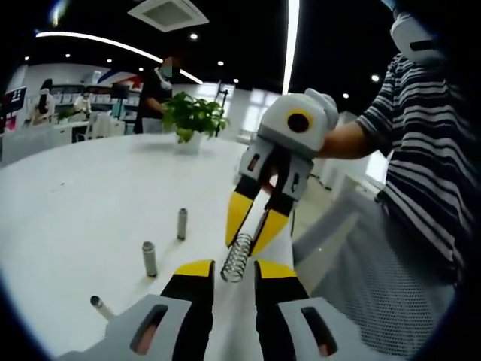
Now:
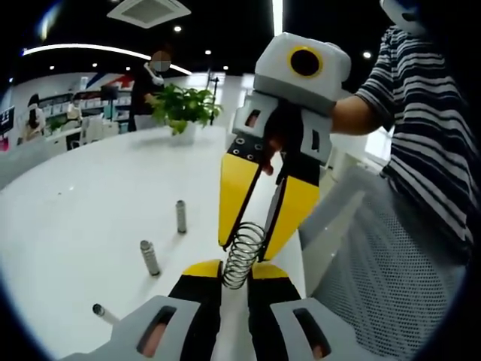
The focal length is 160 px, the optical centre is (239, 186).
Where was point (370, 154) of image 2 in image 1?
[369, 177]
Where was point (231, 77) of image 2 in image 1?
[241, 90]
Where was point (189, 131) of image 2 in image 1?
[194, 140]
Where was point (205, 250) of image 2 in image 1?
[202, 257]
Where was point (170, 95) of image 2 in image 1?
[180, 102]
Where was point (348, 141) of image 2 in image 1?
[348, 164]
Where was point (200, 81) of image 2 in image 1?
[210, 91]
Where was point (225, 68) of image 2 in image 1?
[236, 81]
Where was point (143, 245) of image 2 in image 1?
[145, 246]
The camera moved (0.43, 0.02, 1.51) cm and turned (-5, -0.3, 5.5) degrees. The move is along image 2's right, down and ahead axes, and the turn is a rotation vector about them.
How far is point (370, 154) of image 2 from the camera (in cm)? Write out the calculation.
Same point in image 1: (369, 177)
Lens distortion: too large to triangulate
Depth by eye ≈ 260.5 cm
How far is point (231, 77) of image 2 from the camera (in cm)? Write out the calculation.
Same point in image 1: (241, 90)
Lens distortion: too large to triangulate
Depth by eye ≈ 400.4 cm
